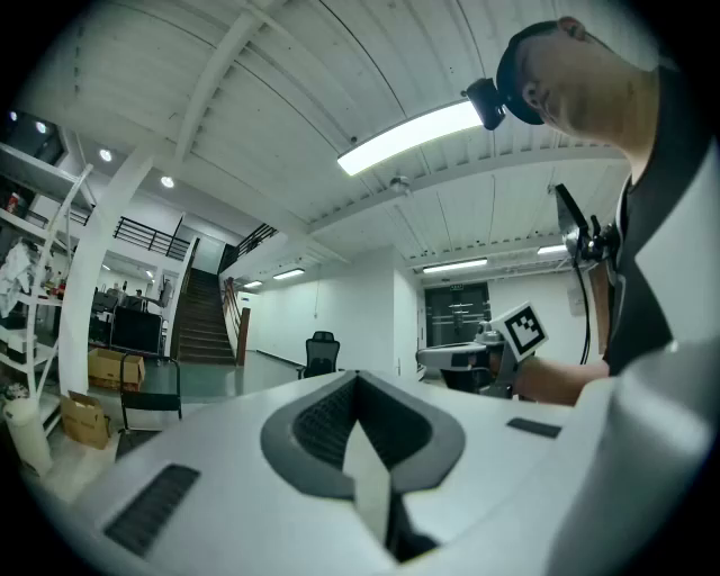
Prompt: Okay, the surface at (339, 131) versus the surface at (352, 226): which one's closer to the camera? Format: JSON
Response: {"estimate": "surface at (339, 131)"}

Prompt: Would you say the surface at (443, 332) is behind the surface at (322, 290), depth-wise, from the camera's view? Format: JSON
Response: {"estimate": true}

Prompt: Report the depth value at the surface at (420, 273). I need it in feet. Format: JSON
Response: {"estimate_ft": 14.3}

